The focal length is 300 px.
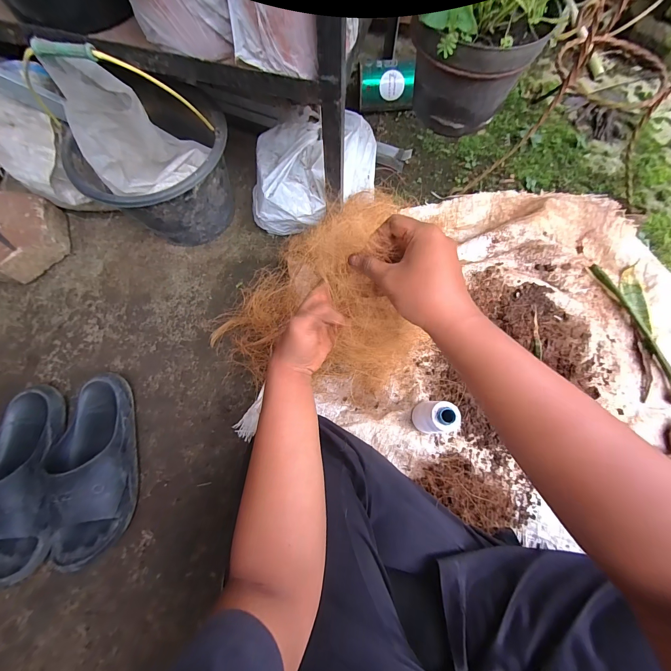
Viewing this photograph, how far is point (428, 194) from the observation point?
71.5 centimetres

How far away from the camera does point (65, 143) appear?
1.715ft

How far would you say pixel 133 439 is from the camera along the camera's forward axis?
1.773 ft

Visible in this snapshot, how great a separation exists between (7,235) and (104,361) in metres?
0.34

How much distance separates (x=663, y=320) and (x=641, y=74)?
2.462 feet

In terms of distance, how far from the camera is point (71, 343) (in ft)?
2.04

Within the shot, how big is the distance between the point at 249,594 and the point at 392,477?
220mm

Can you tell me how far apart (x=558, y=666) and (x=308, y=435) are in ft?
1.23

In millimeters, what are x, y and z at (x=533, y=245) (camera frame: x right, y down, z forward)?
(409, -186, 618)

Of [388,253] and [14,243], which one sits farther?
[14,243]

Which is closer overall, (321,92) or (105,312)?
(321,92)

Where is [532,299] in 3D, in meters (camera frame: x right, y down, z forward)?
(0.408, -0.074, 0.619)

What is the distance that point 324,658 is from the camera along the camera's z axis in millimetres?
330

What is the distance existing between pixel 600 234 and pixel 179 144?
35.42 inches

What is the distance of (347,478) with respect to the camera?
39.4 cm

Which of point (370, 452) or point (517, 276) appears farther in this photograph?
point (517, 276)

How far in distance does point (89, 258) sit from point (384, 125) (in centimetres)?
79.3

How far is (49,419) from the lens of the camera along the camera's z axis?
0.54 meters

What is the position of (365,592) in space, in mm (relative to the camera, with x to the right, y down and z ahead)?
(35, 300, 348)

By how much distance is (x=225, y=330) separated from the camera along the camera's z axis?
1.968 feet

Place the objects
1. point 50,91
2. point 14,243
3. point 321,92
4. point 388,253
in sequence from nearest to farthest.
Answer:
1. point 388,253
2. point 321,92
3. point 50,91
4. point 14,243

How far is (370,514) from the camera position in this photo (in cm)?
39.5

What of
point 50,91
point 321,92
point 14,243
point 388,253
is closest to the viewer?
point 388,253
